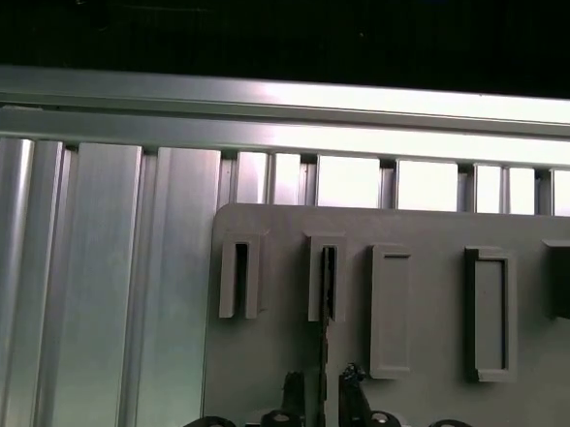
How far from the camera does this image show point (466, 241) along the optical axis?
18.2 cm

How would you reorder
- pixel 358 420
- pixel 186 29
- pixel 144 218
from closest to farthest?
pixel 358 420, pixel 144 218, pixel 186 29

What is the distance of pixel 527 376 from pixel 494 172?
0.099 m

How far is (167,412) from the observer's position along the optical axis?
0.179m

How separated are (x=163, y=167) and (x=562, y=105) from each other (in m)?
0.204

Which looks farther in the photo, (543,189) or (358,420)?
(543,189)

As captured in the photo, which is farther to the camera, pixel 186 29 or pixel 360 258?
pixel 186 29

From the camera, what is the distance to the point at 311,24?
35.81 inches

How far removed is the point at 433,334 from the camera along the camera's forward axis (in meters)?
0.178

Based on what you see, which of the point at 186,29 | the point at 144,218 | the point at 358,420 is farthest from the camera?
the point at 186,29

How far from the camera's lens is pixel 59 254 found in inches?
7.30

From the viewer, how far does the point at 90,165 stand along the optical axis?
188 mm

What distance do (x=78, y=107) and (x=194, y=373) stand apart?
14.2 centimetres

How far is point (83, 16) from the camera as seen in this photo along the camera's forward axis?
917mm

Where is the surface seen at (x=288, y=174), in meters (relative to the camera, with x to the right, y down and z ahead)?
(0.002, -0.019, 0.189)

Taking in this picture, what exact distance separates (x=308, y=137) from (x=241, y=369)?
116 millimetres

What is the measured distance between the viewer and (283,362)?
6.97 inches

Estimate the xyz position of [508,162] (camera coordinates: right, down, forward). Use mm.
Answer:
(113, -26, 191)

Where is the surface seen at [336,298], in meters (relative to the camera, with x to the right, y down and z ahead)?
(0.021, 0.035, 0.156)

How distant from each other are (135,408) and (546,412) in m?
0.194

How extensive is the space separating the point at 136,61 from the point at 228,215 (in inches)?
34.00

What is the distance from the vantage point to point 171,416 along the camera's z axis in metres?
0.179
